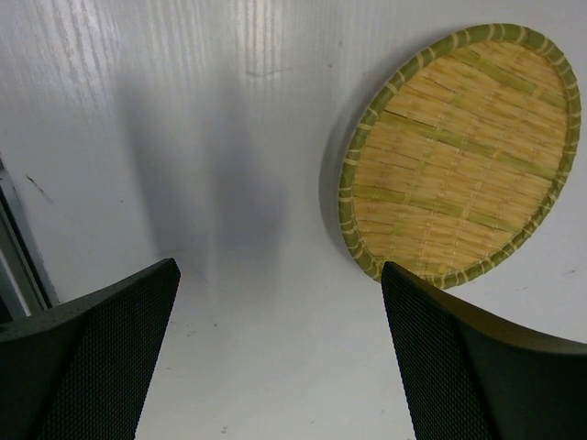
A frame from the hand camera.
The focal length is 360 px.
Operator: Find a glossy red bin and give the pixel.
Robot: no glossy red bin visible
Operator: How big is the sideways gap from the hand to the yellow round plate at 459,151, and which way? Measure in cm.
Robot: right 11.5 cm
